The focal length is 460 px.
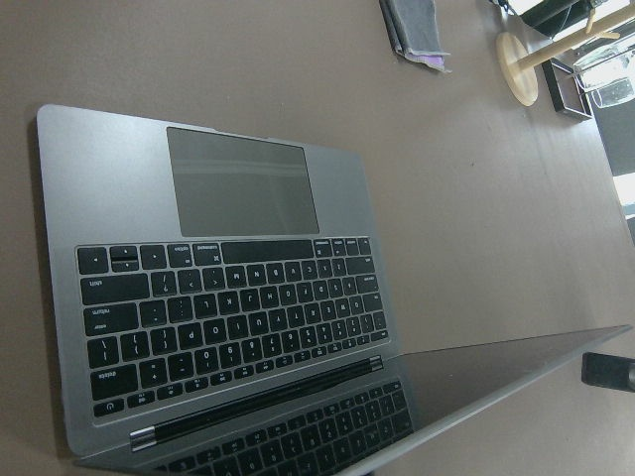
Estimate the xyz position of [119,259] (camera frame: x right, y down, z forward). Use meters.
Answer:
(-0.128, 0.012, 0.297)

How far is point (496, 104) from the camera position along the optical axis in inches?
31.62

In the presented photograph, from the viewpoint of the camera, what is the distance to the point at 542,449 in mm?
626

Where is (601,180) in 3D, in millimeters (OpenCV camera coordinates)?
(705, -149, 1144)

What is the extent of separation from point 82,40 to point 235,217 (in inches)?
6.46

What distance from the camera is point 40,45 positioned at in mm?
303

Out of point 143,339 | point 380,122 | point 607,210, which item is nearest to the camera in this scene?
point 143,339

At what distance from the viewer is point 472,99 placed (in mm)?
742

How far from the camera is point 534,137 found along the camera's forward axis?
2.934 ft

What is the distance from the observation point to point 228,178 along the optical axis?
37.0 centimetres

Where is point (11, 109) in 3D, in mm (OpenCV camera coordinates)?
(-188, -81, 282)

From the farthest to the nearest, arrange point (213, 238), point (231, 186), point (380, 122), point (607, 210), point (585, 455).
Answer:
point (607, 210), point (585, 455), point (380, 122), point (231, 186), point (213, 238)

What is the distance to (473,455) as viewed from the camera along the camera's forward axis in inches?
20.42

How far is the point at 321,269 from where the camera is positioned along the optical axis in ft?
1.358

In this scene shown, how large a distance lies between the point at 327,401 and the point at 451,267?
1.015 ft

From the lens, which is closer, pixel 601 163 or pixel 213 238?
pixel 213 238

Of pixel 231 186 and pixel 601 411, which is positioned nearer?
pixel 231 186

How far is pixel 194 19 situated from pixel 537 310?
62.7cm

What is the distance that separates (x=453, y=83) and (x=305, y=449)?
24.50 inches

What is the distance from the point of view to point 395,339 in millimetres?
461

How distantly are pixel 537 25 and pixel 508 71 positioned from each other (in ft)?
0.993

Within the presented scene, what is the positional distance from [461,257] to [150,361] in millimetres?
430

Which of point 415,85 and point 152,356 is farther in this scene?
point 415,85
